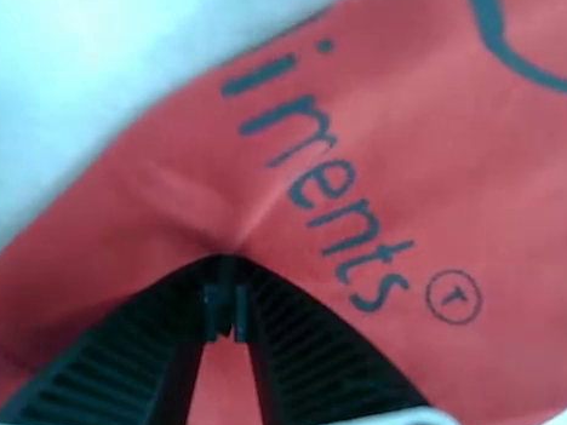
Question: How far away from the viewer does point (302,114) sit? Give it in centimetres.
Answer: 11.6 cm.

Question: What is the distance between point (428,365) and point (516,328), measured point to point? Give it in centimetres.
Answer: 2.6 cm.

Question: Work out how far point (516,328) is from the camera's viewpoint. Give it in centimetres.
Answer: 15.9 cm.

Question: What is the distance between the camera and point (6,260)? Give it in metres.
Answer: 0.128 m.

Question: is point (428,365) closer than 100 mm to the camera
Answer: No.

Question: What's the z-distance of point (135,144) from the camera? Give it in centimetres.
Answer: 11.8 cm.

